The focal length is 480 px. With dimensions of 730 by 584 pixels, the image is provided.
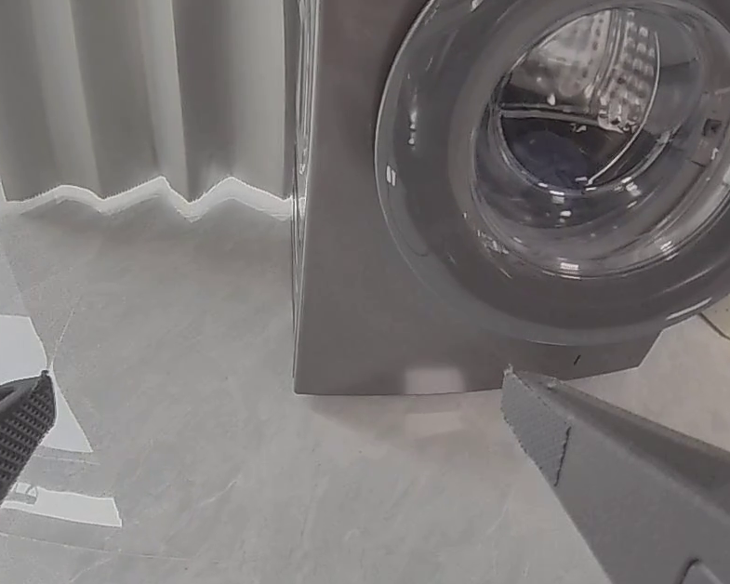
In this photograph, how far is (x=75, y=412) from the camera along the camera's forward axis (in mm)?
649

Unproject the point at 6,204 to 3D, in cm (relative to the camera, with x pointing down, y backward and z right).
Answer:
(-16.3, -94.5, -84.7)

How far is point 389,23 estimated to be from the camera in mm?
367

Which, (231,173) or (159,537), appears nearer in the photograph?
(159,537)

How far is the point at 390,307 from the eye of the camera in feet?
2.006

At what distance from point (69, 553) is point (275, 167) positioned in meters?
0.797

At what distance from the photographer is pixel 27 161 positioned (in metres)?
0.890

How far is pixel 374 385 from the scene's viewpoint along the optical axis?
73.1 cm

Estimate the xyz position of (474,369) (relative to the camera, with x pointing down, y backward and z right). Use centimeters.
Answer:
(11.6, -73.5, 16.0)

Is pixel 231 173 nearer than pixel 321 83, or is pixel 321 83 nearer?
pixel 321 83

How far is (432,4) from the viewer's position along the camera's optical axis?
0.337 m

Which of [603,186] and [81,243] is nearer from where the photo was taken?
[603,186]

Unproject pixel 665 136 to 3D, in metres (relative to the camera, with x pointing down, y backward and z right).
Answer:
(-0.160, -0.524, 0.366)

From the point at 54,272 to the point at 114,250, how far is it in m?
0.131

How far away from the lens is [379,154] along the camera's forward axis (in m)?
0.430

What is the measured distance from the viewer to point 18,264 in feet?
2.708

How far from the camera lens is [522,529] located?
640mm

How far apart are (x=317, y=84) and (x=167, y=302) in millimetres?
579

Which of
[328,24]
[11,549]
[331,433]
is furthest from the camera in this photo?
[331,433]

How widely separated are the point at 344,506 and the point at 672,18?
2.210 ft

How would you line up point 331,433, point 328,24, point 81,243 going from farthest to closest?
point 81,243, point 331,433, point 328,24

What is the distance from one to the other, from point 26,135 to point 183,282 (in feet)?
1.650

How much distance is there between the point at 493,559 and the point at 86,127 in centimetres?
103.7
